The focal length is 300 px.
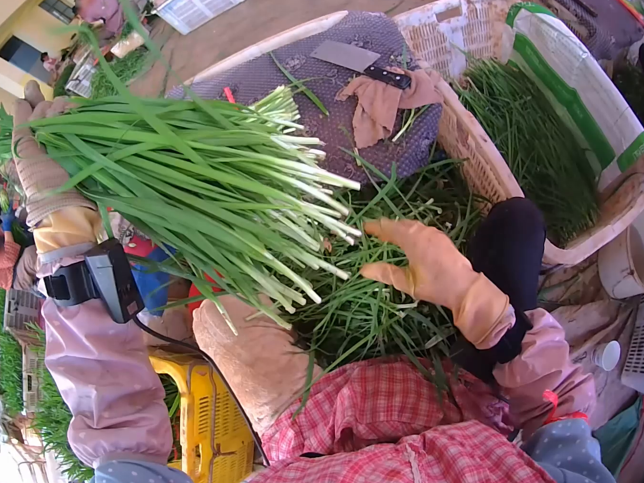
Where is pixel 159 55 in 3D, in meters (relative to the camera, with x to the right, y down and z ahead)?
(-1.218, -1.505, 1.733)

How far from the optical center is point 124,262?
0.190 metres

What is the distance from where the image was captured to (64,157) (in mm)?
161

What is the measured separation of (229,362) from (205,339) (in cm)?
5.5

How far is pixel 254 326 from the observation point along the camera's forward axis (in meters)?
0.454

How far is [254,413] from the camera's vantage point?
413 mm

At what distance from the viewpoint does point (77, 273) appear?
177 mm

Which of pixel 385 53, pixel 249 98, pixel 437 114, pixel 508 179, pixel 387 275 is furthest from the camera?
pixel 249 98

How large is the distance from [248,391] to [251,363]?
0.155 ft

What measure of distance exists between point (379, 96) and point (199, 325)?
51.1 cm

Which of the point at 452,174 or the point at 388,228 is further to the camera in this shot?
the point at 452,174

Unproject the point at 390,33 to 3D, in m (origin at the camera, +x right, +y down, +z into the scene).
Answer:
(0.187, -0.480, 0.552)

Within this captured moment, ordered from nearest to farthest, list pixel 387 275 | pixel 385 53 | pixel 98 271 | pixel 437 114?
pixel 98 271 → pixel 387 275 → pixel 437 114 → pixel 385 53

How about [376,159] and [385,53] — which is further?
[385,53]

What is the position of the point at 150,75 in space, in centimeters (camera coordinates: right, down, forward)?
(-122.0, -126.5, 166.6)

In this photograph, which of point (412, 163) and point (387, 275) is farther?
point (412, 163)

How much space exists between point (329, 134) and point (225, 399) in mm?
643

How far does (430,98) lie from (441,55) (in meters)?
0.415

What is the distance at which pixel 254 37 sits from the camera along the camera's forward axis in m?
1.378

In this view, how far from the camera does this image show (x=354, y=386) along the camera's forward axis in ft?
1.150

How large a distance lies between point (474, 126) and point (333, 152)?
271 millimetres

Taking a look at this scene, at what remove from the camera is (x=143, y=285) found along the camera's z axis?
0.626 m

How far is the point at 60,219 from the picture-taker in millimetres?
164
